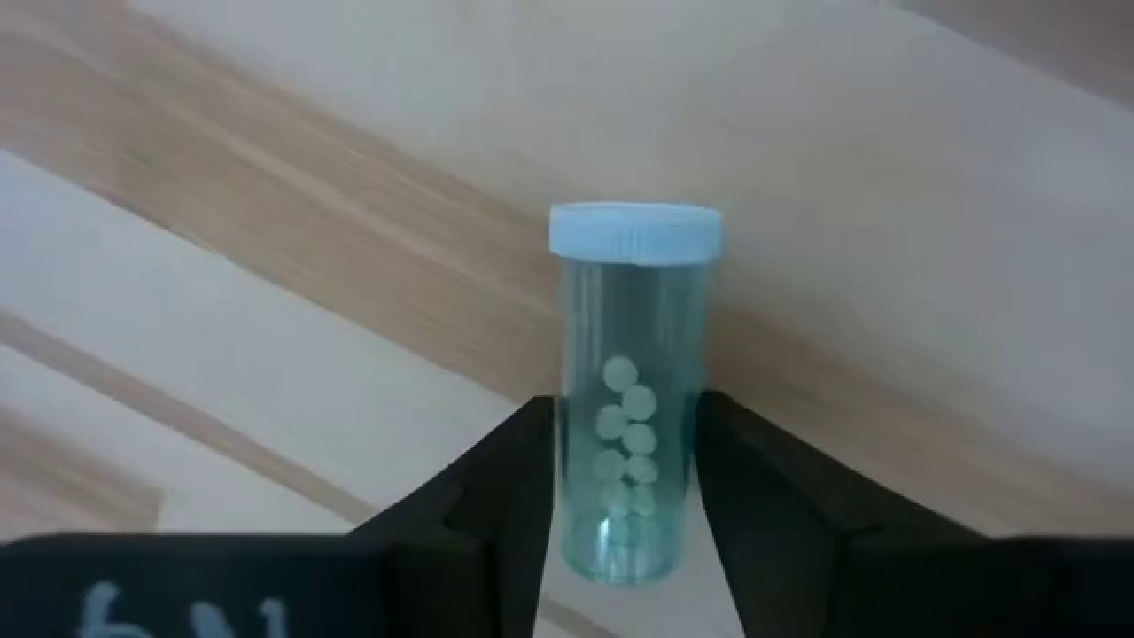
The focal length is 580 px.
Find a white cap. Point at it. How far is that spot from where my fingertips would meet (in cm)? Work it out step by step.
Where the fingertips would meet: at (630, 419), depth ≈ 10.9 cm
White cap: at (631, 233), depth ≈ 8.7 cm
Ahead = object depth − fingertip depth = 8.7 − 10.9 = -2.2 cm
Right of the fingertips ≈ -0.2 cm
Down from the fingertips ≈ -3.2 cm
Total distance = √(ahead² + right² + down²) = √((-2.2)² + (-0.2)² + (-3.2)²) = 3.9 cm
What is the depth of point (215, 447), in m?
0.134
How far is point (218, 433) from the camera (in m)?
0.133
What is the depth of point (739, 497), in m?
0.084
